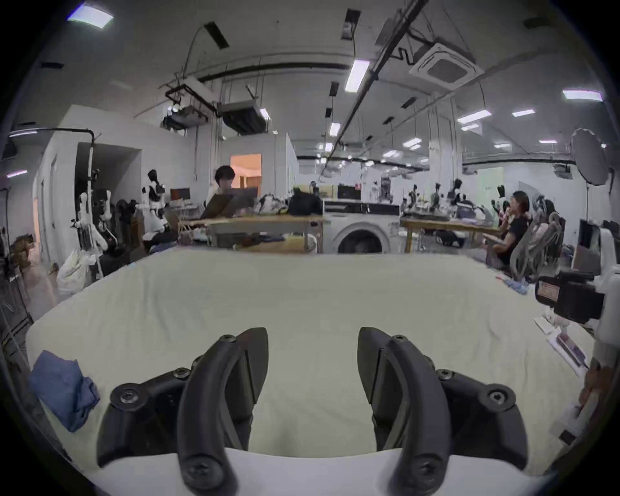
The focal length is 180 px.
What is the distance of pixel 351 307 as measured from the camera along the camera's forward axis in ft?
1.61

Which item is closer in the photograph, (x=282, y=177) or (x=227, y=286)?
(x=227, y=286)

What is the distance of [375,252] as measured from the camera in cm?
137.2

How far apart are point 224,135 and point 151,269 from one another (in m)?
6.54

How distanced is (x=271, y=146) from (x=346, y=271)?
6.09 meters

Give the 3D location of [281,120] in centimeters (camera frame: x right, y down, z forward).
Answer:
(-127.8, -575.1, 688.4)

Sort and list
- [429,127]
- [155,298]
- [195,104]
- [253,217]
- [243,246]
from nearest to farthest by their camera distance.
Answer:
1. [155,298]
2. [253,217]
3. [243,246]
4. [195,104]
5. [429,127]

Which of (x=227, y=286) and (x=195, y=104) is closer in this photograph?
(x=227, y=286)

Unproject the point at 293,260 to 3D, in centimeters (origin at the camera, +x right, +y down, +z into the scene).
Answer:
(-8.5, 5.8, 89.7)

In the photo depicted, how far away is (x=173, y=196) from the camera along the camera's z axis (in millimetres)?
3819

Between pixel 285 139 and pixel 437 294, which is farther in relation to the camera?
pixel 285 139

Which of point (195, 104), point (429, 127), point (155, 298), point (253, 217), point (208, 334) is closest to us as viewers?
point (208, 334)

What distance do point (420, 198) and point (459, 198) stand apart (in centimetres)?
277.2

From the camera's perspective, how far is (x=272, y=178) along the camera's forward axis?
5.81 meters

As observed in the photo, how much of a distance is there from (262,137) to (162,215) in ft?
14.01

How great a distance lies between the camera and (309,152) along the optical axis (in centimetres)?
761.0

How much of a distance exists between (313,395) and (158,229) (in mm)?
3803

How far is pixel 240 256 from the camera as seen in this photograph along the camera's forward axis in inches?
37.04

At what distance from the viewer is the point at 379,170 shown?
7.53 m

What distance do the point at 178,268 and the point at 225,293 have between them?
1.231 ft

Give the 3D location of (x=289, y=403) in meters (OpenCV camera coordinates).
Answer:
(-0.032, 0.235, 0.213)

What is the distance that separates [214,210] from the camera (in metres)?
1.19

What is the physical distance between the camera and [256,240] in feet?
5.92
